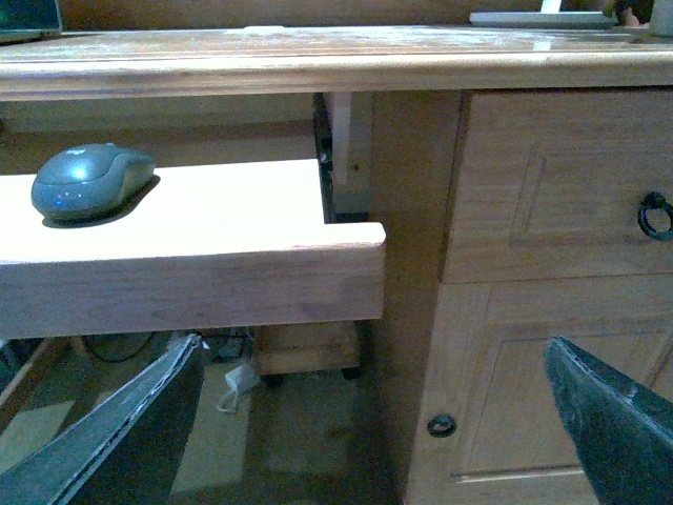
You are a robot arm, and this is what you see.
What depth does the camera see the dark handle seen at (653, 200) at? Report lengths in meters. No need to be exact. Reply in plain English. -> Looks like 0.40 metres.
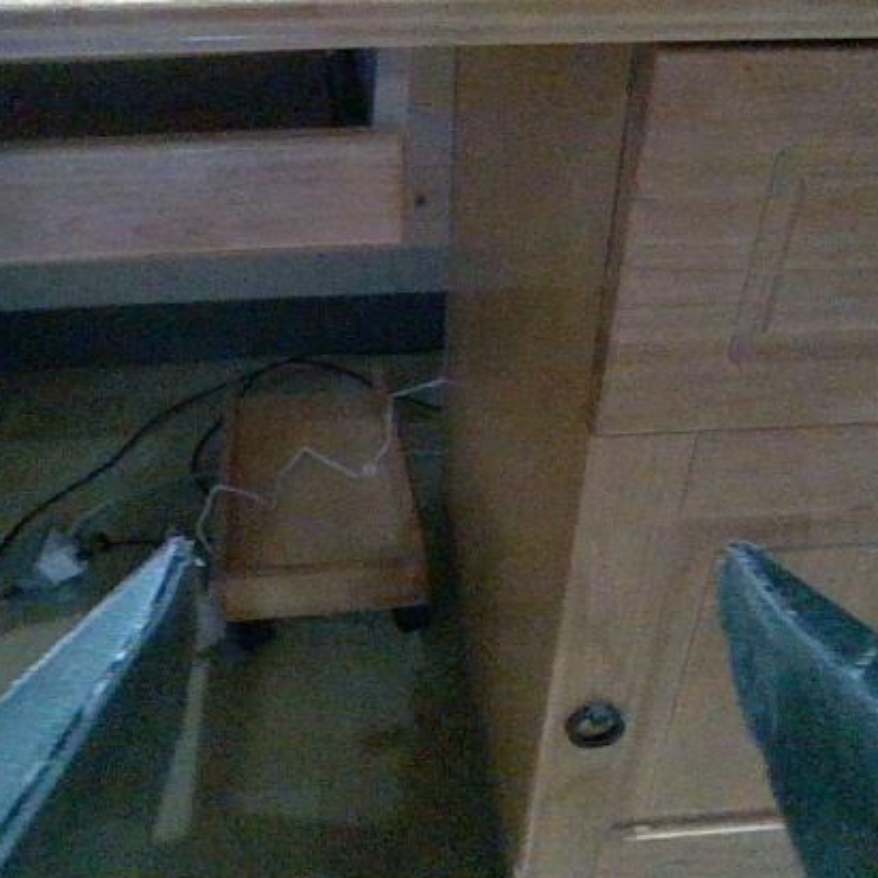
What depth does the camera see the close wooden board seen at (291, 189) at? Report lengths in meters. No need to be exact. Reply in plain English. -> Looks like 0.35 metres.
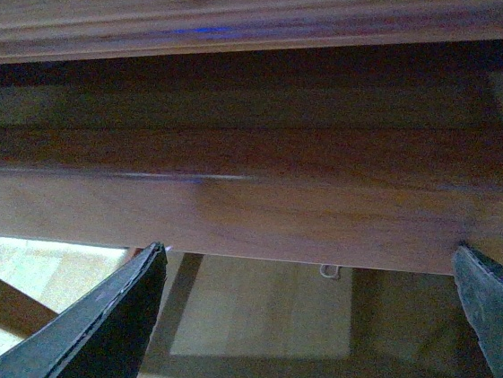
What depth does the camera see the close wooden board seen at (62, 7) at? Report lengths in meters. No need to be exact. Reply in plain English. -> Looks like 0.07 metres.
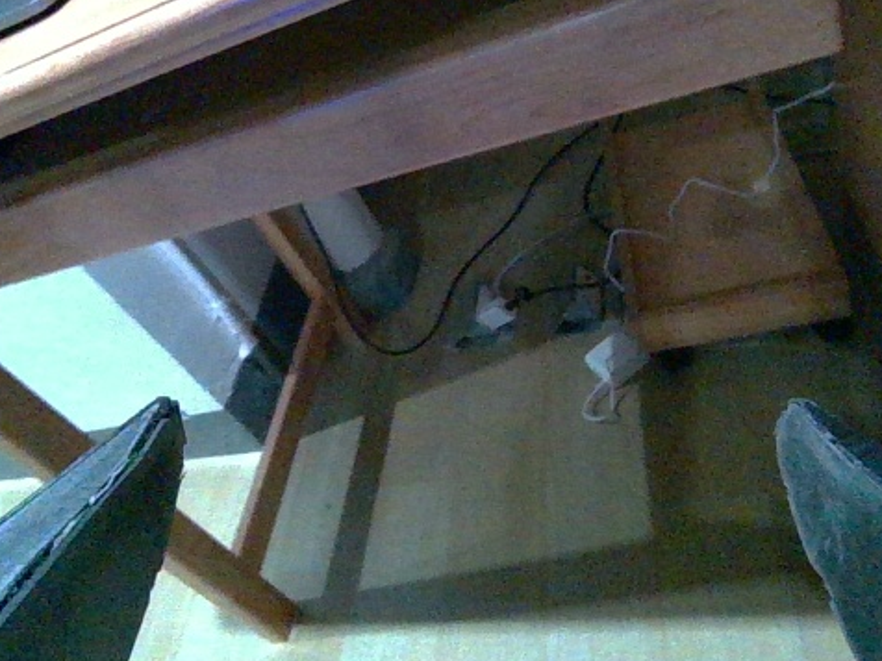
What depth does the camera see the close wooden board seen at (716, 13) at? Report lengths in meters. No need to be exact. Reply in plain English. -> Looks like 0.25 metres.
